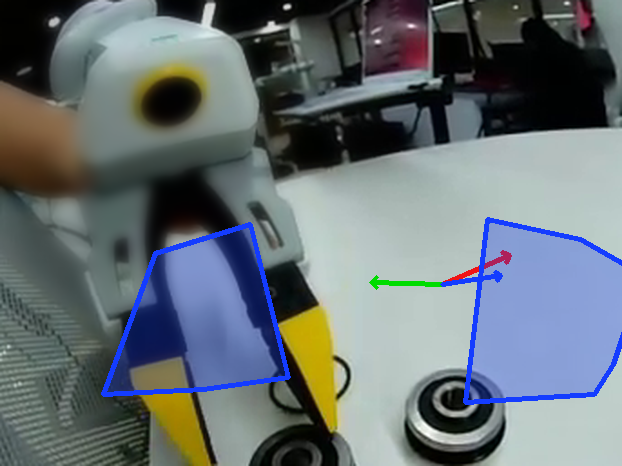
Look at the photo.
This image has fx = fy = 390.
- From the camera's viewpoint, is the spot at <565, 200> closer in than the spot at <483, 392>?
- No.
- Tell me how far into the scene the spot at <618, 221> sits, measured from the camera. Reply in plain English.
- The spot at <618, 221> appears at a camera distance of 28.8 cm.
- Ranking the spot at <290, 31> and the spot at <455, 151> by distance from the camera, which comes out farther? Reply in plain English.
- Between the spot at <290, 31> and the spot at <455, 151>, the more distant from the lens is the spot at <290, 31>.
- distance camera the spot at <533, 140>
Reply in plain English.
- The camera's distance to the spot at <533, 140> comes out to 61.4 cm.
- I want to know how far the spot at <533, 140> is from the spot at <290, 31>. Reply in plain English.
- As the crow flies, the spot at <533, 140> to the spot at <290, 31> is 399.0 cm.
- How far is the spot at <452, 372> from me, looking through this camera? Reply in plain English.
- Relative to the camera, the spot at <452, 372> sits at a depth of 15.2 cm.
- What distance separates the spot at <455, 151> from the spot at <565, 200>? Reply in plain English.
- In the real scene, the spot at <455, 151> and the spot at <565, 200> are separated by 26.0 cm, point to point.
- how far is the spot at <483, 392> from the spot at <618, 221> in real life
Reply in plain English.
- The estimated distance from the spot at <483, 392> to the spot at <618, 221> is 28.7 cm.
